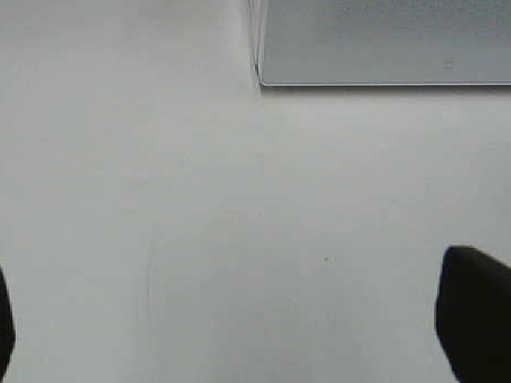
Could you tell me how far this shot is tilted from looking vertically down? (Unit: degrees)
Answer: 39
